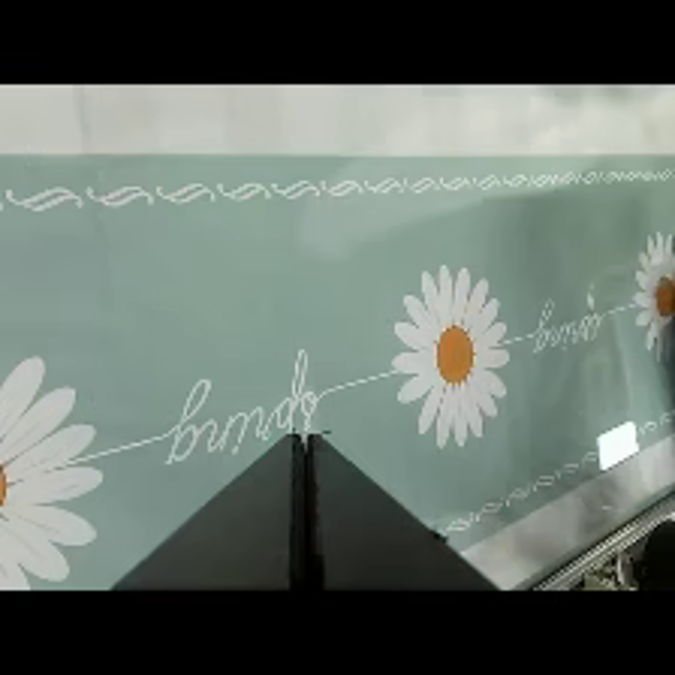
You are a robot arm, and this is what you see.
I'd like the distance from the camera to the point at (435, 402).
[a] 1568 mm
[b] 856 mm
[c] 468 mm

c

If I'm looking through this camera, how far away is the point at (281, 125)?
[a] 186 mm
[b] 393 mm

b

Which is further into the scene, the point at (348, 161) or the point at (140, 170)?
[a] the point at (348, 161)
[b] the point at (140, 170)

a

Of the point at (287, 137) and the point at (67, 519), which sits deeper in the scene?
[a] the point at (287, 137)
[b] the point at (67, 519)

a

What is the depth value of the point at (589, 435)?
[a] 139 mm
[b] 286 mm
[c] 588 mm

c

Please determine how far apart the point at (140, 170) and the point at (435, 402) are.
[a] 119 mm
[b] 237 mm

b

